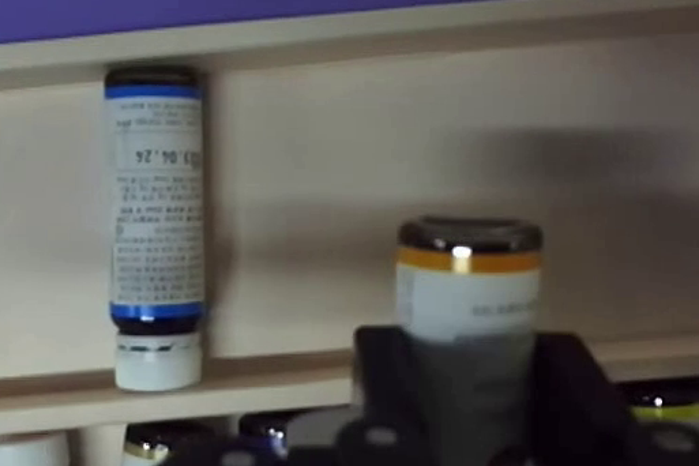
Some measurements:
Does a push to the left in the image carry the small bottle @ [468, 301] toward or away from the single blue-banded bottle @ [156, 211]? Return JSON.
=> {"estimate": "toward"}
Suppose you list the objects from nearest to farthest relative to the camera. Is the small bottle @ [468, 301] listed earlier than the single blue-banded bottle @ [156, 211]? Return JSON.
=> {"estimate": "yes"}
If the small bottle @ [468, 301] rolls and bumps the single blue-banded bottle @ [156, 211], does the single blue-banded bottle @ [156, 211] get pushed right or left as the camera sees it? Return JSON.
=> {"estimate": "left"}
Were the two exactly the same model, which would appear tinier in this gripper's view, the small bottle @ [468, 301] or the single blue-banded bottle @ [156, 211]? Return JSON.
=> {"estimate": "the single blue-banded bottle"}
